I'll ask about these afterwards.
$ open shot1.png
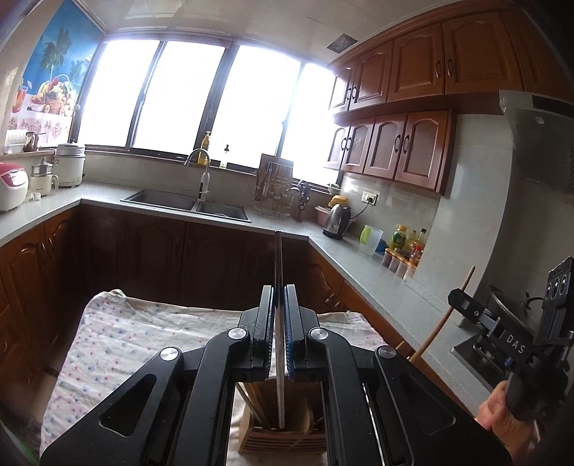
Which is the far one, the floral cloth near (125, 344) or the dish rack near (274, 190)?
dish rack

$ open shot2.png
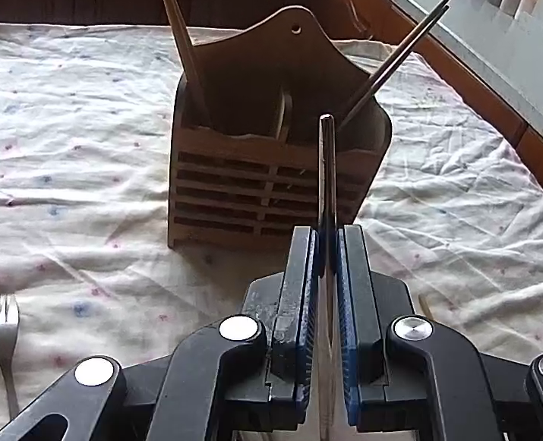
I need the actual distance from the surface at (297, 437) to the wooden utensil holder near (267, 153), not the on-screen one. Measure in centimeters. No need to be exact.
19

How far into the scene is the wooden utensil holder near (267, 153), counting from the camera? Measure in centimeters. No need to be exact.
31

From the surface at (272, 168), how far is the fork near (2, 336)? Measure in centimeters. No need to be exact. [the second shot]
22

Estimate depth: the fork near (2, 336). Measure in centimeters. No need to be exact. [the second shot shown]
27

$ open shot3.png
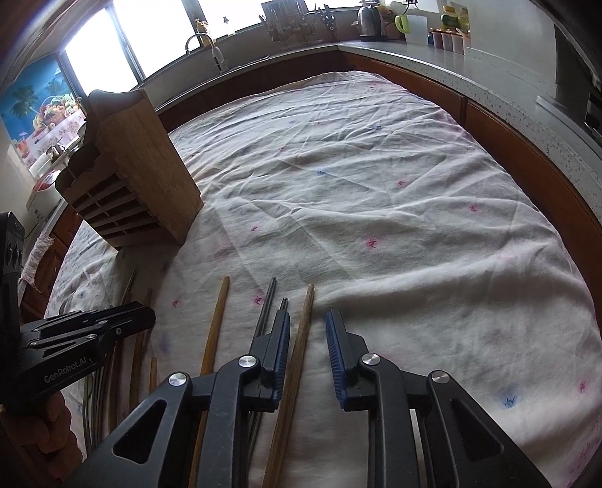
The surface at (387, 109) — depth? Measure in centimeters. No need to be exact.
26

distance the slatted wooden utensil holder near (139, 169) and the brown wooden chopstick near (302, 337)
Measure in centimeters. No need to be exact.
18

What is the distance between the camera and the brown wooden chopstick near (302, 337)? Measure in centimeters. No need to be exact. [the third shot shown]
12

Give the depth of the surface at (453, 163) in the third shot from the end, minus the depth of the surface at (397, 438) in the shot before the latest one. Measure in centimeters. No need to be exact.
43

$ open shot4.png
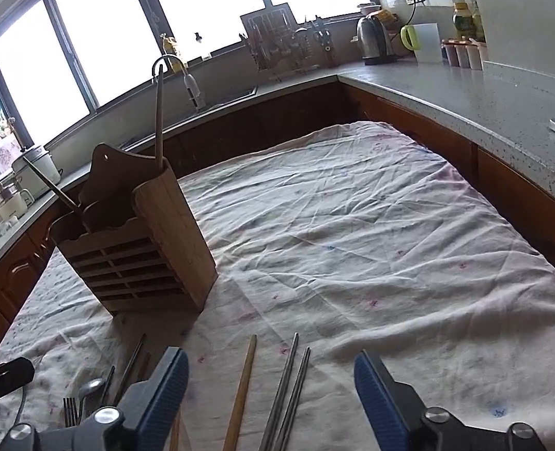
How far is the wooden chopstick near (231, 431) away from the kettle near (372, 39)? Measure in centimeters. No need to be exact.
142

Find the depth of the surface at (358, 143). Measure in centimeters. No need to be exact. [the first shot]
141

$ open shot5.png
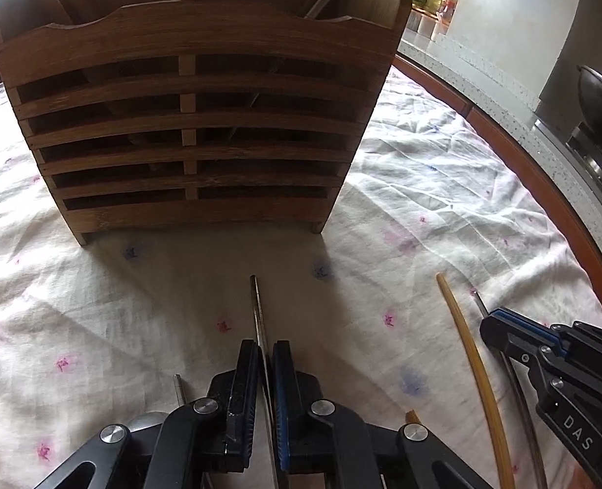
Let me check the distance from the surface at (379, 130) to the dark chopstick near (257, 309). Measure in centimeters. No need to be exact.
22

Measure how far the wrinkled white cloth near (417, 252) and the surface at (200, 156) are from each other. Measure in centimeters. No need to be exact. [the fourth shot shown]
122

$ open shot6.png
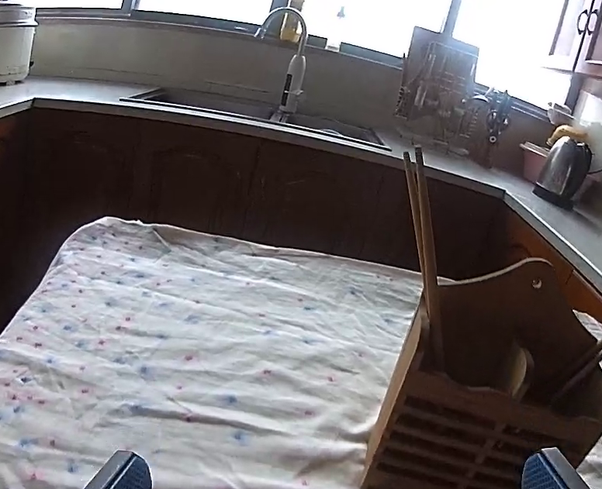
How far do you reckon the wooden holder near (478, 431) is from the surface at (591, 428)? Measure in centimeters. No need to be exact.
8

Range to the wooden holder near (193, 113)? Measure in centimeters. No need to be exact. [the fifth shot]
10

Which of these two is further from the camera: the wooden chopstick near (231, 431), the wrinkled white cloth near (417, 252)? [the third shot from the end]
wrinkled white cloth

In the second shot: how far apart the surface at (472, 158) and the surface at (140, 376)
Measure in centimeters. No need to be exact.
56

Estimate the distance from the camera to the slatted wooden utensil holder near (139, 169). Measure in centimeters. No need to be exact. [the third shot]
14

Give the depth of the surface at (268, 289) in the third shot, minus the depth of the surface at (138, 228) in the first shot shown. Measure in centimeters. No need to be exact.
-92

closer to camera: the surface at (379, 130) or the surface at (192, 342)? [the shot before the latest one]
surface at (192, 342)

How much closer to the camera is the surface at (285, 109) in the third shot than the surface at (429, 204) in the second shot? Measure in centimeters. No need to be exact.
14

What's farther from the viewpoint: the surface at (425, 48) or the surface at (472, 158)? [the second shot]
surface at (425, 48)

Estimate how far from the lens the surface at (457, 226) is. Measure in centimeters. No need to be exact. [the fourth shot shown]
28

